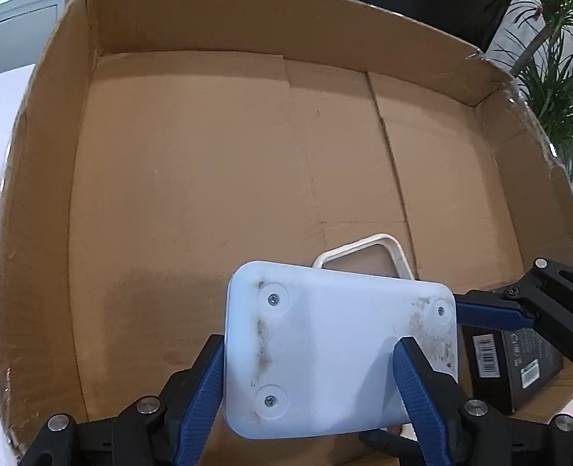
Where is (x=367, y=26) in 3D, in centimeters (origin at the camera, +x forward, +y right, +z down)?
(24.5, 6.8, -18.6)

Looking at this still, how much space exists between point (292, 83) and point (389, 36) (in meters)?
0.106

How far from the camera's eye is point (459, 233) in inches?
10.59

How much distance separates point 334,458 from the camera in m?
0.172

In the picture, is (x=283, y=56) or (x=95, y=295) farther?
(x=283, y=56)

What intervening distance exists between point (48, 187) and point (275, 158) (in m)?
0.152

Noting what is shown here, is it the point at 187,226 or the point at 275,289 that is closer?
the point at 275,289

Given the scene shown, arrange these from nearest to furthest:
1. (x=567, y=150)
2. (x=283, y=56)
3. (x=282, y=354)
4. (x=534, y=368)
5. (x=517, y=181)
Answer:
(x=282, y=354), (x=534, y=368), (x=283, y=56), (x=517, y=181), (x=567, y=150)

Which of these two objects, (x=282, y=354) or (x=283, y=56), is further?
(x=283, y=56)

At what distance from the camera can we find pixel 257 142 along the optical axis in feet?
0.758

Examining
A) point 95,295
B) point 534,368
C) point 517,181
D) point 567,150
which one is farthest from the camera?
point 567,150

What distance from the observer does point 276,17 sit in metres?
0.226

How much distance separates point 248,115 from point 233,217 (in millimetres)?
83

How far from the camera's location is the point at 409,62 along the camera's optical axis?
0.945ft

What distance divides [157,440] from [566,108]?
159.4 centimetres

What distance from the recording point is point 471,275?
0.259 meters

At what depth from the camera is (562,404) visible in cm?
16.2

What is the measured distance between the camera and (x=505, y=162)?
0.316 metres

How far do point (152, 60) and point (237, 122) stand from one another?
0.312ft

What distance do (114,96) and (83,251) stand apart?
0.119 meters

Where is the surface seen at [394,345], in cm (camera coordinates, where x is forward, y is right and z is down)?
(11.6, 4.1, 4.3)

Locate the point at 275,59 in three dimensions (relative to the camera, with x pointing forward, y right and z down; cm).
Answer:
(26.2, -1.2, -15.3)

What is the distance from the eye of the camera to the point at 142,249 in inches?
7.24
